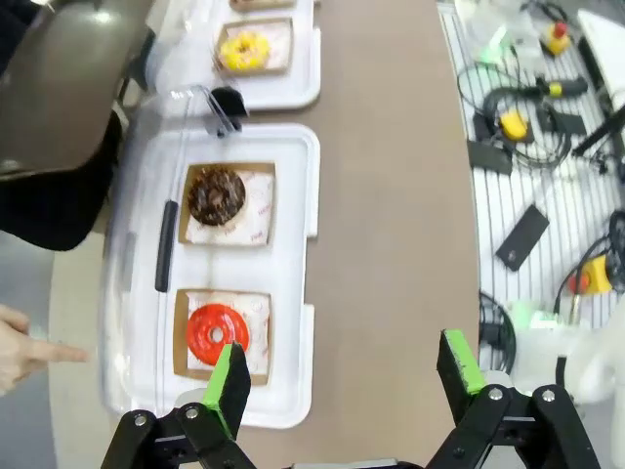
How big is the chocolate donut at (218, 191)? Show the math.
Real span ~ 8.9 cm
Opposite edges: (207, 225), (226, 168)
Apparent span = sqrt((226 - 207)**2 + (225 - 168)**2) = 60 px
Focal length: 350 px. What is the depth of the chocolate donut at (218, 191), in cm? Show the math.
Depth = focal length * real span / apparent span = 350 * 8.9 / 60 = 51.9 cm
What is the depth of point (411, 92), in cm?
56.9
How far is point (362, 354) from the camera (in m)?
0.484
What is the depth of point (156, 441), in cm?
8.5
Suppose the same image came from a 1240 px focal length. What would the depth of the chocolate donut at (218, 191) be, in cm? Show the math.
Depth = focal length * real span / apparent span = 1240 * 8.9 / 60 = 183.9 cm
